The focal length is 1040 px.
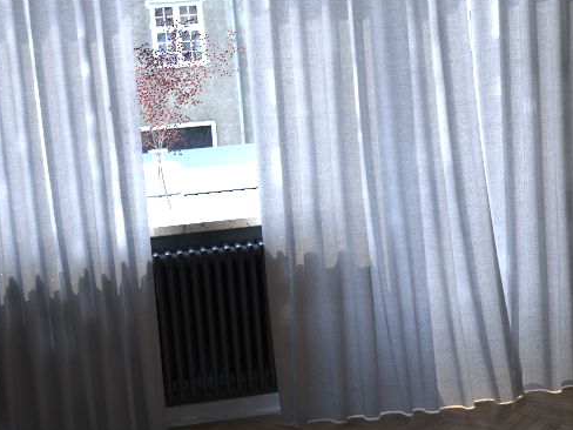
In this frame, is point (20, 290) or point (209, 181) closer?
point (20, 290)

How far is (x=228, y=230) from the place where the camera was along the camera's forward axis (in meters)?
4.19

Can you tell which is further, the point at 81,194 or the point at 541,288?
the point at 541,288

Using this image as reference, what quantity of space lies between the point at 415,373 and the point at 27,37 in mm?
1994

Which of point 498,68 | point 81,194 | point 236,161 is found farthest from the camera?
point 236,161

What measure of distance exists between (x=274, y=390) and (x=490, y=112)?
1436mm

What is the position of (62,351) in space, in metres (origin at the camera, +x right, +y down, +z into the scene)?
(-0.85, 0.52, 3.92)

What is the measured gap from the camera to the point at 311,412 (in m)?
4.19

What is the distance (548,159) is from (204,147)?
140cm

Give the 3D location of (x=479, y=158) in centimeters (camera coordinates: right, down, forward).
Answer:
(76, -23, 413)

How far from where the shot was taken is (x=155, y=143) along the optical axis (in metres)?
4.13

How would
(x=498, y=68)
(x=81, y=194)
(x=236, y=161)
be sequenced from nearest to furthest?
(x=81, y=194)
(x=498, y=68)
(x=236, y=161)

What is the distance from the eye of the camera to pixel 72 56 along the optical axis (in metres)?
3.76

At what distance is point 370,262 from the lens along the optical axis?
413cm

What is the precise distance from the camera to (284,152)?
3.96 metres

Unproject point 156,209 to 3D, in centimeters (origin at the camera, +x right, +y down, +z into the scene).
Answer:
(-51, -2, 410)

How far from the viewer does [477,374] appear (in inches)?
168

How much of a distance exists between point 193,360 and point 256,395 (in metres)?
0.38

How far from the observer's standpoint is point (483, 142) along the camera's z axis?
414 centimetres

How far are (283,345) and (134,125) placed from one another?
1.05 metres

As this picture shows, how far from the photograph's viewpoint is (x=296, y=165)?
3975mm

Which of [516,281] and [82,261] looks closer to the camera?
[82,261]

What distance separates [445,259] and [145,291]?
118 centimetres
